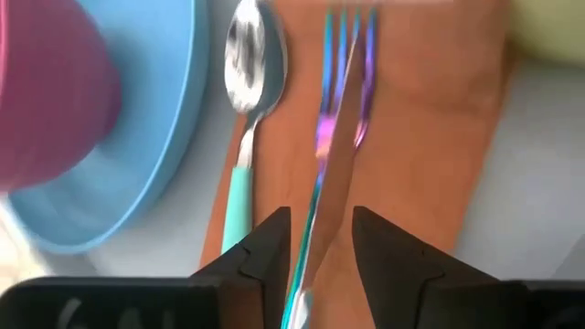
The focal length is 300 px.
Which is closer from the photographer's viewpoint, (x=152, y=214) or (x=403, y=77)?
(x=403, y=77)

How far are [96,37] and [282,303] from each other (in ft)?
0.624

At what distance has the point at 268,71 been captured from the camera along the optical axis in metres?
0.150

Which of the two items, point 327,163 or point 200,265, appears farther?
point 200,265

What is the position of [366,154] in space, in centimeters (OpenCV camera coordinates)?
(3.3, -0.5, 13.3)

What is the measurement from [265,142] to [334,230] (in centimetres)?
5.9

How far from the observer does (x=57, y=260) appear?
8.96 inches

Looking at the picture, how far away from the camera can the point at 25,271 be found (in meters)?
0.299

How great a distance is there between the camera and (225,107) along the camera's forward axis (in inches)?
7.22

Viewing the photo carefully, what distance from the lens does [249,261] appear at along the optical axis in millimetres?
65

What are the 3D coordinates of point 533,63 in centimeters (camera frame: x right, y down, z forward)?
(9.1, -3.9, 11.1)

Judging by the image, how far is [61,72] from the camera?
0.153 meters

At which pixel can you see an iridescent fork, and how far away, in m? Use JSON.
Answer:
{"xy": [343, 42], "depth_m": 0.135}

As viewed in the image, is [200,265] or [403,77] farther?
[200,265]

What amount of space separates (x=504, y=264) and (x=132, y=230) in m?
0.226

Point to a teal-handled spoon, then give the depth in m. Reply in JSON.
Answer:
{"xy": [249, 82], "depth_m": 0.153}

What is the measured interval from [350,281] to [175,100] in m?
0.153

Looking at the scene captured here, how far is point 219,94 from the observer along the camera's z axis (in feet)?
0.609

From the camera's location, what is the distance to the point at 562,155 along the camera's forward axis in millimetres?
107

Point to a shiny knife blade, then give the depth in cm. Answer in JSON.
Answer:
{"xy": [331, 174], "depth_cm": 13.4}
